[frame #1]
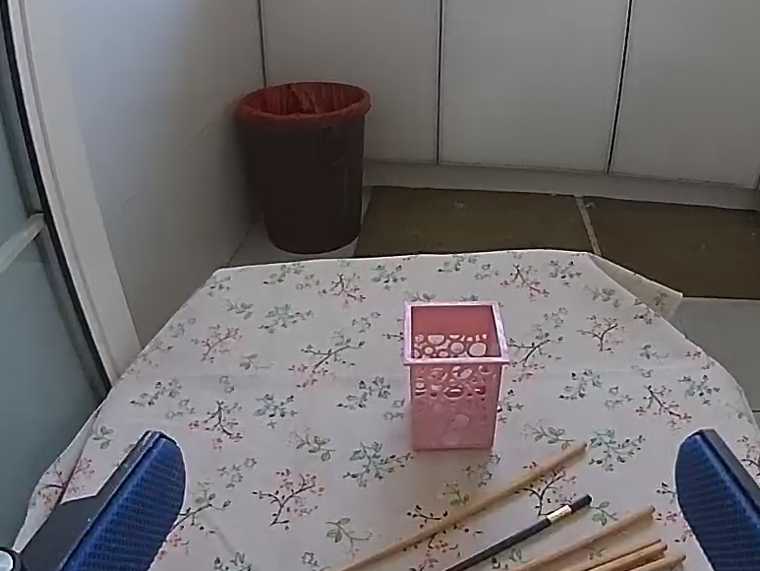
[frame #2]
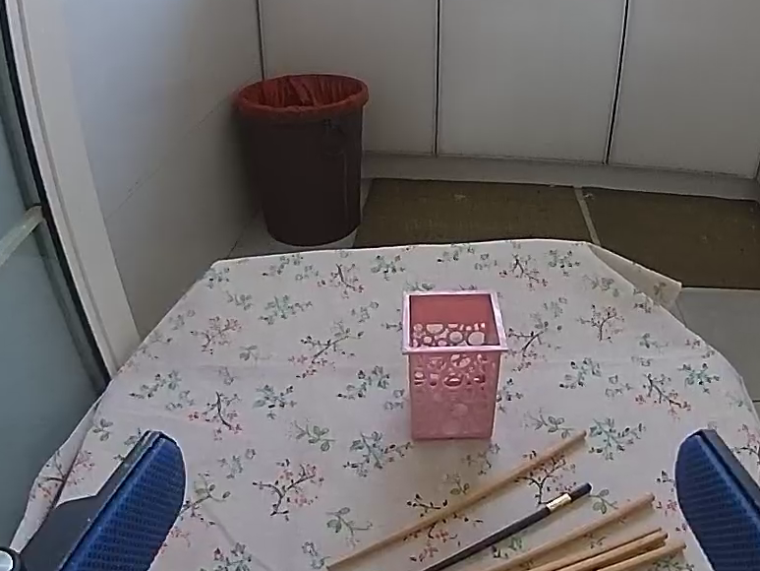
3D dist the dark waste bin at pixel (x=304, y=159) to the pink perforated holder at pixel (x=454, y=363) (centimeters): 77.1
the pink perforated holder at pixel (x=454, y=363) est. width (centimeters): 7.0
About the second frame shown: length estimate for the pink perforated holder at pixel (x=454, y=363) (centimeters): 12.4
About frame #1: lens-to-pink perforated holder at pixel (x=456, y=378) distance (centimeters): 44.7
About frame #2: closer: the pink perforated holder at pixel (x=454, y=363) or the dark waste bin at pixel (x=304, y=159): pink perforated holder
